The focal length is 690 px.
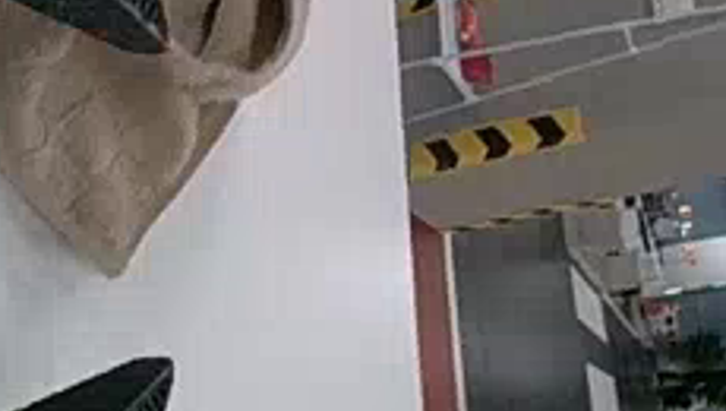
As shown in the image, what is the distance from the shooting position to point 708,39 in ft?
6.788

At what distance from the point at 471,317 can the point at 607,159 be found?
1260mm

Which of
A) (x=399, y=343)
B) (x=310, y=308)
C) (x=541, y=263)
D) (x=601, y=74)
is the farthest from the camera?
(x=541, y=263)

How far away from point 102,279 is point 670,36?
7.264 ft

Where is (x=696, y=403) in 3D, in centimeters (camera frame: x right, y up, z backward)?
(673.3, -400.3, -1322.3)

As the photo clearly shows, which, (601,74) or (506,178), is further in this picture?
(506,178)

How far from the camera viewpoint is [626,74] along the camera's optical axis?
2164mm

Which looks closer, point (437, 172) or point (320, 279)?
point (320, 279)

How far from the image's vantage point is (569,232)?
681.3cm

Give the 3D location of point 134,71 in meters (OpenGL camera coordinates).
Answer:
(-0.097, 0.057, -0.304)

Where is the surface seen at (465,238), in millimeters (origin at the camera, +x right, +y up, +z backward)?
(549, -176, -3610)

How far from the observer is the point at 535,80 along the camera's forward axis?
224.2 centimetres

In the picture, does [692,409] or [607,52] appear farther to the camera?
[692,409]

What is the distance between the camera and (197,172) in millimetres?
368

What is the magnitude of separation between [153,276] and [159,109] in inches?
2.98

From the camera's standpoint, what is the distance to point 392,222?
57.5cm

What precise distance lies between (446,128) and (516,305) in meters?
2.215

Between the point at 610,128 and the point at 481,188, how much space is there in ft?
2.039

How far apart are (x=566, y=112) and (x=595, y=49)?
0.797ft

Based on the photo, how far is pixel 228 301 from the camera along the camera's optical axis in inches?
14.47

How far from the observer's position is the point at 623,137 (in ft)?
7.469

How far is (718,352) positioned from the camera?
13.326 metres

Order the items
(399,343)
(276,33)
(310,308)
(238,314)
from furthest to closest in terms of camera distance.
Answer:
1. (399,343)
2. (310,308)
3. (238,314)
4. (276,33)
